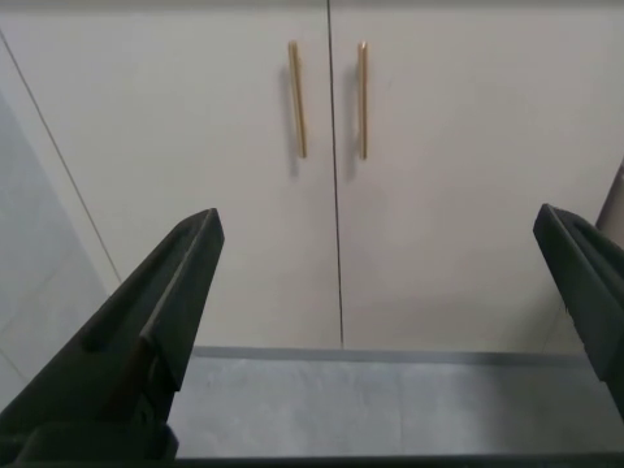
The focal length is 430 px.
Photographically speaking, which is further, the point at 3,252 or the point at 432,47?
the point at 3,252

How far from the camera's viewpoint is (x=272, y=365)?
96.7 centimetres

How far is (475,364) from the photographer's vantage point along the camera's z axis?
0.923 meters

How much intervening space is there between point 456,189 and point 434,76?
0.172m

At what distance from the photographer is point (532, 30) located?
18.51 inches

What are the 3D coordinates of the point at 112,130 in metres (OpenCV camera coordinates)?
(-0.276, -0.143, 0.611)

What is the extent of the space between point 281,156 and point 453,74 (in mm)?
252

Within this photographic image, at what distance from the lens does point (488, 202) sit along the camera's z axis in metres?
0.617

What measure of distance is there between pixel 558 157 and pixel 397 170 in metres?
0.225

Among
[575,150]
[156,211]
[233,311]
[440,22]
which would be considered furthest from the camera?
[233,311]

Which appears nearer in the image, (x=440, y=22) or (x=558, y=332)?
(x=440, y=22)

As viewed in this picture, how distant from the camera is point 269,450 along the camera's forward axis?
81.5 centimetres

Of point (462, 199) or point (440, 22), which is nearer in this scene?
point (440, 22)

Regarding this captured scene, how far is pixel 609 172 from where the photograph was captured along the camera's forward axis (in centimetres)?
56.5

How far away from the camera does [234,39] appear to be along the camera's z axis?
517 millimetres

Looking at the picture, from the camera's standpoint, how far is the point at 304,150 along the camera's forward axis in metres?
0.571

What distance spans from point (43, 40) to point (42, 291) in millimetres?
359

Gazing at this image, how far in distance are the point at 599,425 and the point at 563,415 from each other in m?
0.070

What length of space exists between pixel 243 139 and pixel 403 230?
10.95 inches

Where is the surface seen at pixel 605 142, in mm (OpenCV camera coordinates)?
(397, -125, 539)

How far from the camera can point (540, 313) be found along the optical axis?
748mm

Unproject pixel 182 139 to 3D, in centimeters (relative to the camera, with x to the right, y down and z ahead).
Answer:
(-18.0, -13.0, 60.7)

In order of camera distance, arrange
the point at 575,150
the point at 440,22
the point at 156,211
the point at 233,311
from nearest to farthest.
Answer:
the point at 440,22
the point at 575,150
the point at 156,211
the point at 233,311
